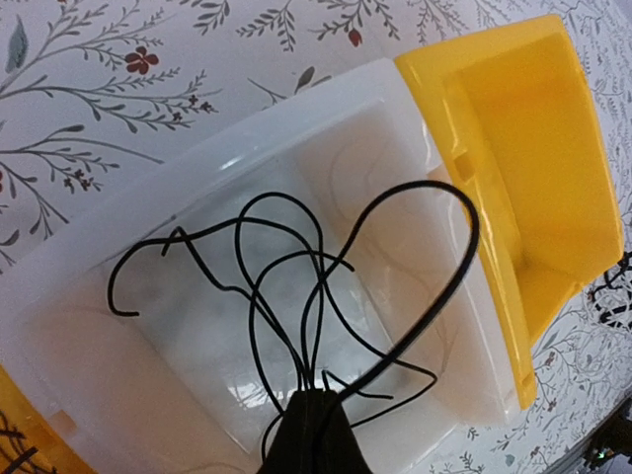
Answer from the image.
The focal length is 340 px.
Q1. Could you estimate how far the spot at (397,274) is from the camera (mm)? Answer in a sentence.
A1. The camera is 125 millimetres from the spot at (397,274).

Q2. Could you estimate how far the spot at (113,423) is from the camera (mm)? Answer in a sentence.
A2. The camera is 66 millimetres from the spot at (113,423).

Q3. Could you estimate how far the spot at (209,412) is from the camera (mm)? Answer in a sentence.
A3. The camera is 141 millimetres from the spot at (209,412).

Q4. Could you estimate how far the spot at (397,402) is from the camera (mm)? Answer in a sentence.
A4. The camera is 173 millimetres from the spot at (397,402).

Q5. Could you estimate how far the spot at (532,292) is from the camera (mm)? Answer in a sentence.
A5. The camera is 187 millimetres from the spot at (532,292).

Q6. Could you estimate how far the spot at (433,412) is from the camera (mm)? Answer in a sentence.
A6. The camera is 152 millimetres from the spot at (433,412).

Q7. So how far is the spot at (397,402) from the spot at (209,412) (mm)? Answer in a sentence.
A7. I get 104 millimetres.

